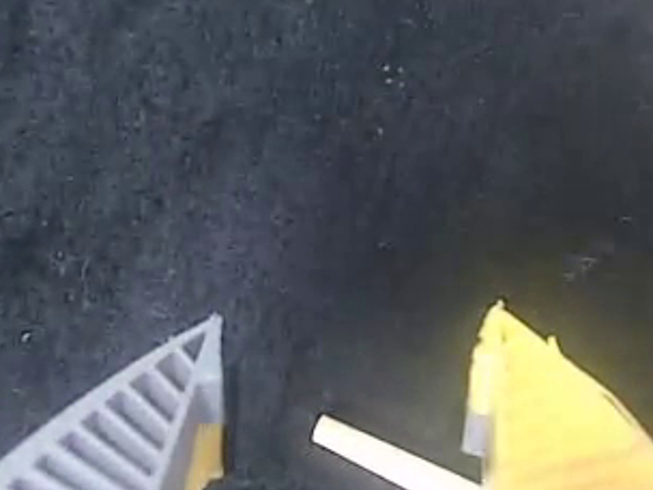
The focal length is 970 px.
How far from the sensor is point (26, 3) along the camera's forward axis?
148 millimetres

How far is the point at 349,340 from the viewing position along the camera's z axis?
0.161 m

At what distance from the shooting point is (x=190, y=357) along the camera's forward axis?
0.125 meters

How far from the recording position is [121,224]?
155 millimetres

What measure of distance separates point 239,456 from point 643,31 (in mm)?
95

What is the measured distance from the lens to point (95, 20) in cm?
14.9

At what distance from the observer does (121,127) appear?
0.501ft

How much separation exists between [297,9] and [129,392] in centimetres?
6.7

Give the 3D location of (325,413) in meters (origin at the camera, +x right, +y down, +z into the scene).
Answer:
(0.000, 0.028, 0.163)

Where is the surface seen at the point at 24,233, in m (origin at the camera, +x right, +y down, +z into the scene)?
(-0.048, -0.002, 0.155)

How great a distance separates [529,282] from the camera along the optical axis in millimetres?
160

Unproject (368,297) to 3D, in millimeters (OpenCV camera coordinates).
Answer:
(7, 9, 159)

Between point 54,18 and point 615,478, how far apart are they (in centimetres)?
10.4

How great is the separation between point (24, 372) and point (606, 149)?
0.100 m

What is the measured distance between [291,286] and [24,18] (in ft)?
0.193

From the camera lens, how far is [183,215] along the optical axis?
0.511 ft

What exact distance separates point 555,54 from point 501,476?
76 mm

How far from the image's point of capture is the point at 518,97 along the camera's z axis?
0.505 feet
